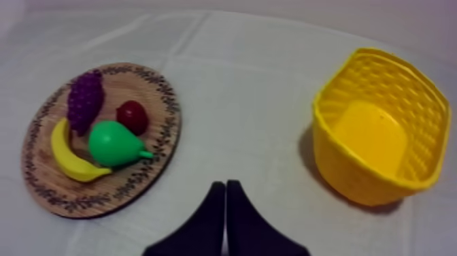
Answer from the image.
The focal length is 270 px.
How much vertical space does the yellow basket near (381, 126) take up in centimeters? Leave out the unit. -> 10.7
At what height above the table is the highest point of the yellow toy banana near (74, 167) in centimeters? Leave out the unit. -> 3.3
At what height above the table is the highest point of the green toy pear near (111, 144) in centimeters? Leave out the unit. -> 6.0
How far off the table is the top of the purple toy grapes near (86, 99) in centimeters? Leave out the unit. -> 4.9
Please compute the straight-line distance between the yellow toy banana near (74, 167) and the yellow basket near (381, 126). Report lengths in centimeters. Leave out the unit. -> 49.0
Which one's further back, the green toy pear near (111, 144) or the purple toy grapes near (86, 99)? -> purple toy grapes
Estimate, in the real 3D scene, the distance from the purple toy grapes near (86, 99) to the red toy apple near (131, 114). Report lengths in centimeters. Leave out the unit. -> 10.1
